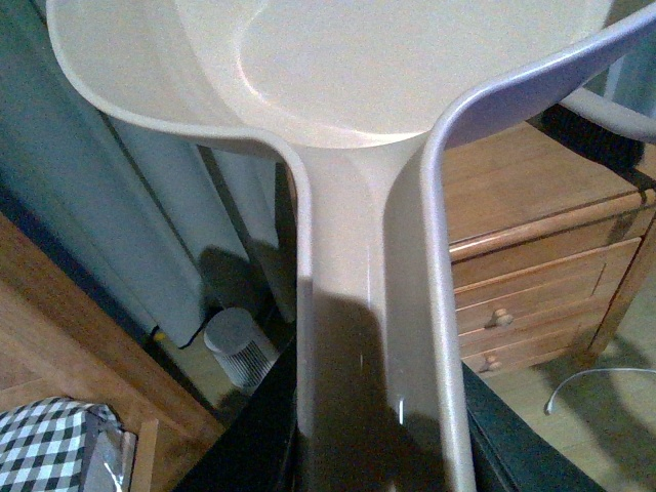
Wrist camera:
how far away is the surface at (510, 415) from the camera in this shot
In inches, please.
3.0 inches

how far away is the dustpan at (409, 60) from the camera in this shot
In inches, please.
6.4 inches

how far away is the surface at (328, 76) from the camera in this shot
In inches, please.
6.8 inches

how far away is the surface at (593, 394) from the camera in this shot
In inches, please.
31.0 inches

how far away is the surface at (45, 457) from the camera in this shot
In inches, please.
15.6 inches

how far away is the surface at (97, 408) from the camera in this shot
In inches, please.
17.3 inches

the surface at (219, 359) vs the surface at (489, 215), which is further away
The surface at (219, 359)

